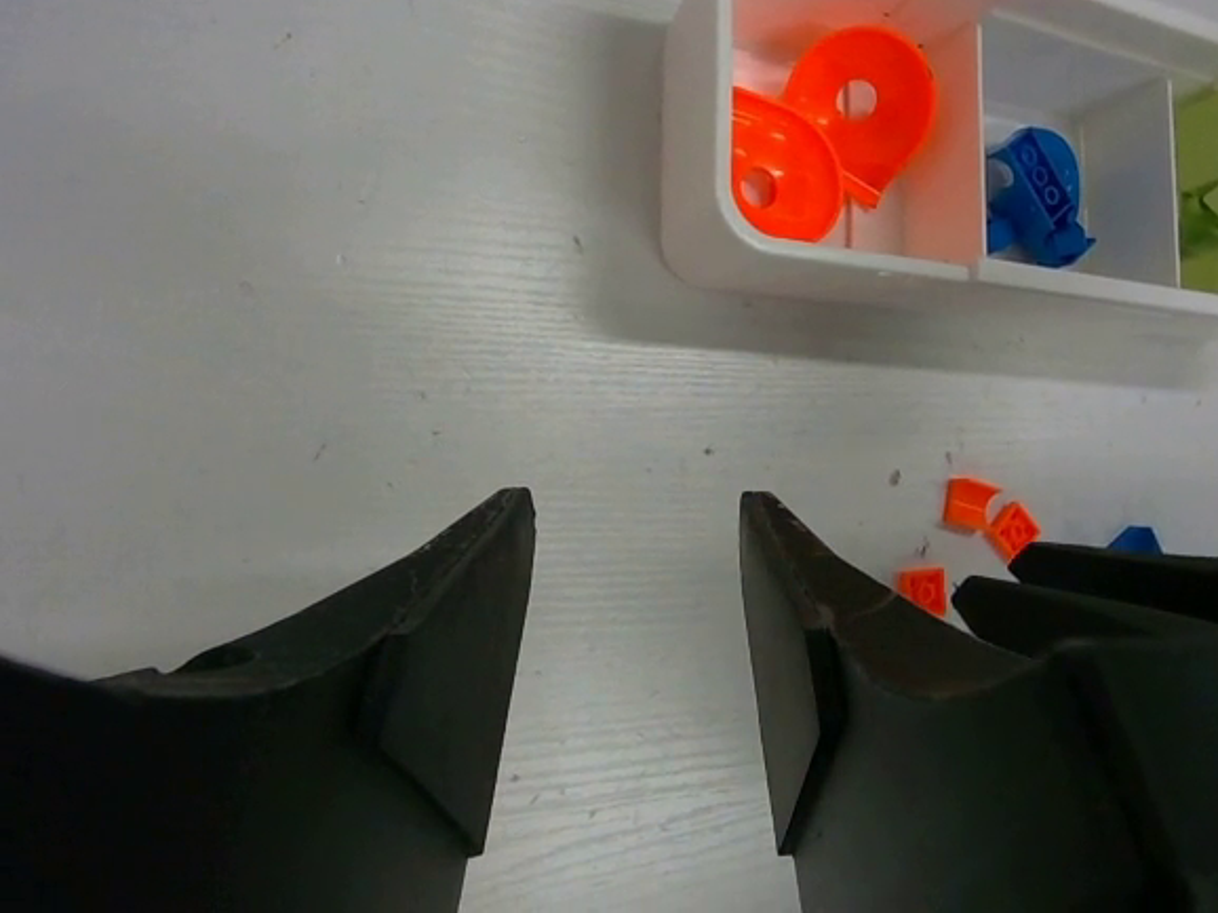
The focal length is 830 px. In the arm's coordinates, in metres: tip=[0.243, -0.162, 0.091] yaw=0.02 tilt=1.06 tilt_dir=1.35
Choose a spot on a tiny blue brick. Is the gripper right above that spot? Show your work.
Tiny blue brick: pixel (1141, 534)
Going straight down, the gripper lands at: (537, 515)
Offset right in the picture ≈ 0.235 m
Offset up in the picture ≈ -0.009 m
Picture right, in the arm's axes = (cos(yaw), sin(yaw)) = (cos(0.02), sin(0.02)) = (1.000, 0.020)
Picture up, in the arm's axes = (-sin(yaw), cos(yaw)) = (-0.020, 1.000)
Move = offset right · picture right + offset up · picture up = 0.235 · (1.000, 0.020) + (-0.009) · (-0.020, 1.000) = (0.235, -0.004) m
Goal = tip + move = (0.243, -0.162) + (0.235, -0.004) = (0.478, -0.166) m
Length of the move = √(0.235² + (-0.004)²) = 0.235 m
Lined up (within 0.02 m)? 0.235 ≥ 0.02, so no
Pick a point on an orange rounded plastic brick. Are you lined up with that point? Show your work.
Orange rounded plastic brick: pixel (877, 138)
Going straight down, the gripper lands at: (537, 515)
Offset right in the picture ≈ 0.105 m
Offset up in the picture ≈ 0.121 m
Picture right, in the arm's axes = (cos(yaw), sin(yaw)) = (cos(0.02), sin(0.02)) = (1.000, 0.020)
Picture up, in the arm's axes = (-sin(yaw), cos(yaw)) = (-0.020, 1.000)
Move = offset right · picture right + offset up · picture up = 0.105 · (1.000, 0.020) + 0.121 · (-0.020, 1.000) = (0.103, 0.123) m
Goal = tip + move = (0.243, -0.162) + (0.103, 0.123) = (0.346, -0.039) m
Length of the move = √(0.103² + 0.123²) = 0.160 m
Lined up (within 0.02 m)? 0.160 ≥ 0.02, so no
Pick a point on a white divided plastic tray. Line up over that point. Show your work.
White divided plastic tray: pixel (1027, 43)
Going straight down, the gripper lands at: (537, 515)
Offset right in the picture ≈ 0.150 m
Offset up in the picture ≈ 0.152 m
Picture right, in the arm's axes = (cos(yaw), sin(yaw)) = (cos(0.02), sin(0.02)) = (1.000, 0.020)
Picture up, in the arm's axes = (-sin(yaw), cos(yaw)) = (-0.020, 1.000)
Move = offset right · picture right + offset up · picture up = 0.150 · (1.000, 0.020) + 0.152 · (-0.020, 1.000) = (0.147, 0.155) m
Goal = tip + move = (0.243, -0.162) + (0.147, 0.155) = (0.390, -0.007) m
Length of the move = √(0.147² + 0.155²) = 0.214 m
Lined up before moving (within 0.02 m)? 0.214 ≥ 0.02, so no
